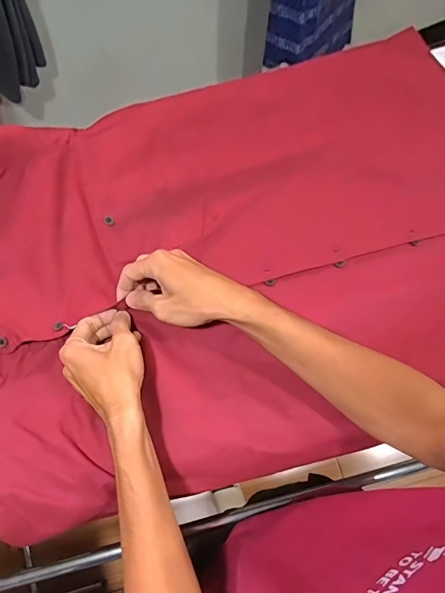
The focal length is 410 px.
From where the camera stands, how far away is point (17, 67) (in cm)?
121.9

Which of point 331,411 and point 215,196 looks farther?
point 215,196

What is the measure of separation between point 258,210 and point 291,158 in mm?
83

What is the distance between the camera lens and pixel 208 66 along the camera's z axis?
1.675 m

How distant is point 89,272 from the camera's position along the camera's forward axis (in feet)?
1.680

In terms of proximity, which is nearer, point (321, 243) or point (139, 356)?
point (139, 356)

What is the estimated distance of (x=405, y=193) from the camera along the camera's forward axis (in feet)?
1.836

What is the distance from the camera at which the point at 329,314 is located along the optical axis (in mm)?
519

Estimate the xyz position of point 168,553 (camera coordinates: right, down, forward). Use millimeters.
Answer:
(-49, 235, 331)

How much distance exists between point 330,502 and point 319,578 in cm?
13.9

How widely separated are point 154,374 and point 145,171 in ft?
0.824

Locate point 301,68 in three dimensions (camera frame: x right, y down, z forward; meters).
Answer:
(0.100, -0.278, 0.629)

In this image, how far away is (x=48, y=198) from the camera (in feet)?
1.809

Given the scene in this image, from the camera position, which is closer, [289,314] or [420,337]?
[289,314]

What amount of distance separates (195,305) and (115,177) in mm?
222

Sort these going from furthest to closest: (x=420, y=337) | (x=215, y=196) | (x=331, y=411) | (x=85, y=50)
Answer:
(x=85, y=50)
(x=215, y=196)
(x=420, y=337)
(x=331, y=411)

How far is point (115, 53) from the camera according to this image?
1.566m

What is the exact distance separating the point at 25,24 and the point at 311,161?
979mm

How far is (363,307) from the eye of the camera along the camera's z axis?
519mm

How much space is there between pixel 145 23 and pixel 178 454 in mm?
1530

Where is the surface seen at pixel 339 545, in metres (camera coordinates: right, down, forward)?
(0.102, 0.216, 0.320)

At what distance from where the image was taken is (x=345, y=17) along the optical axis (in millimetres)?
1644

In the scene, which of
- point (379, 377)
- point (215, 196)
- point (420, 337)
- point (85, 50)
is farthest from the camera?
point (85, 50)
